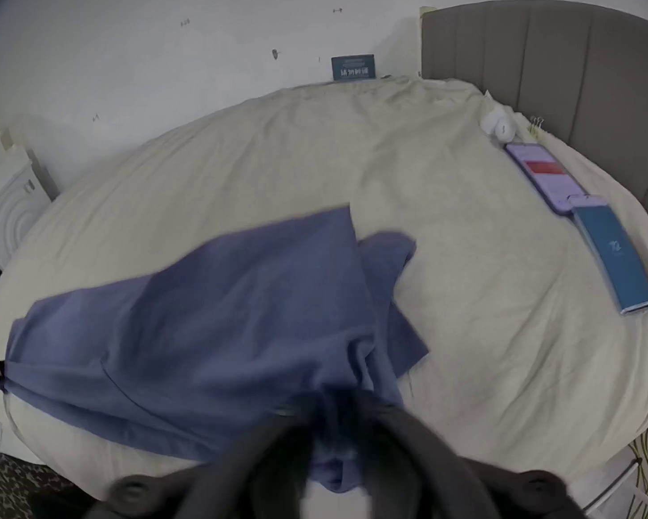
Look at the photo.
which one closer to camera, point (534, 215) or point (232, 397)?
A: point (232, 397)
B: point (534, 215)
-> A
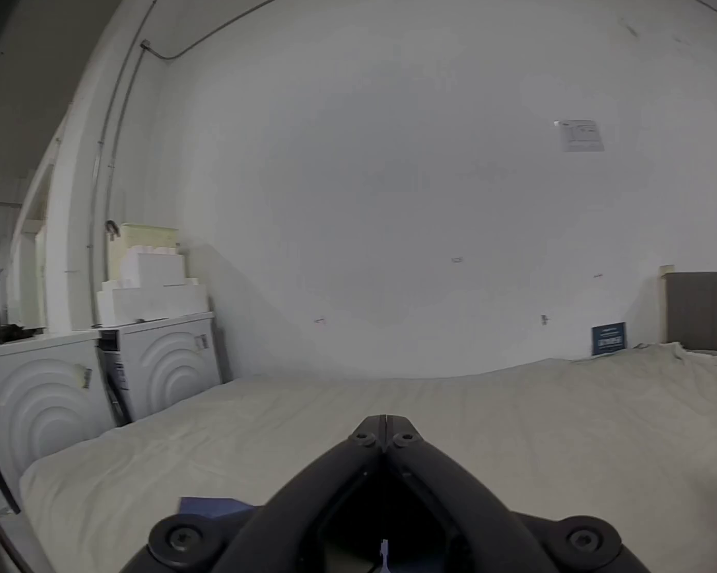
which one closer to camera, point (175, 259) or point (492, 172)?
A: point (492, 172)
B: point (175, 259)
-> A
